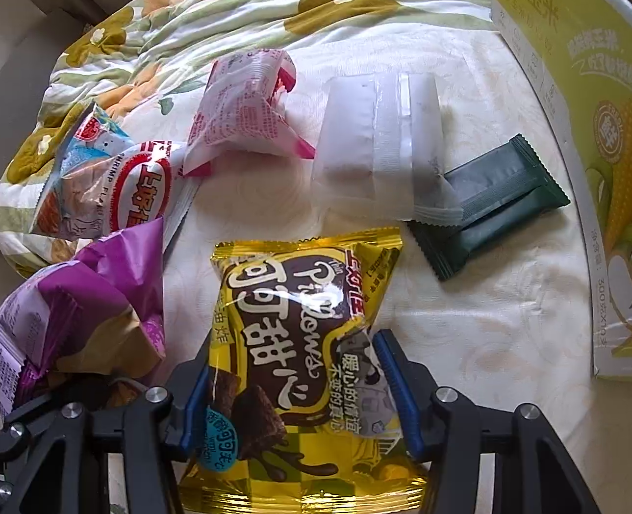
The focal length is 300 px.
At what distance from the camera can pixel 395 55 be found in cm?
19.3

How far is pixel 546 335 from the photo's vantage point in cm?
11.7

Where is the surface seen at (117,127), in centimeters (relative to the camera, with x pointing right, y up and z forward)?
(-15.0, 10.0, 17.7)

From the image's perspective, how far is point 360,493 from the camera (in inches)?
2.52

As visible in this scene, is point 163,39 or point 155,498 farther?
point 163,39

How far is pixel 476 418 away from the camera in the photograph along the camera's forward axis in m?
0.063

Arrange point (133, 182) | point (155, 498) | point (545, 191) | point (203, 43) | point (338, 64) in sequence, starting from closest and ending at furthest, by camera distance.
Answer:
point (155, 498)
point (545, 191)
point (133, 182)
point (338, 64)
point (203, 43)

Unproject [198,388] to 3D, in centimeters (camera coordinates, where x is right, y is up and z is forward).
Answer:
(-3.3, -3.8, 7.5)

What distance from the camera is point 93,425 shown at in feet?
0.185

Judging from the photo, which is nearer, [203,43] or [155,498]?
[155,498]

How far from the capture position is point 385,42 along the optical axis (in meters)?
0.206

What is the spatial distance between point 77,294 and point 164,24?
1.036 m

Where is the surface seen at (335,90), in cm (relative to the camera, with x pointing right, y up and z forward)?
(1.2, 9.6, 15.6)

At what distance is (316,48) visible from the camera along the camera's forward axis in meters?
0.228

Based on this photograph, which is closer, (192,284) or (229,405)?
(229,405)

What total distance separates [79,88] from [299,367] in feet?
3.476

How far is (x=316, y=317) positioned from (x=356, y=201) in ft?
0.240

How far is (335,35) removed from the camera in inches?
17.25

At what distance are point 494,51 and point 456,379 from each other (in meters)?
0.248

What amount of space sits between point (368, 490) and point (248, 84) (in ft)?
0.606

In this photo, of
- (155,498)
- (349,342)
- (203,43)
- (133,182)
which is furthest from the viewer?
(203,43)

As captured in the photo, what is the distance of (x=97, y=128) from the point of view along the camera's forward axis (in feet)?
0.536
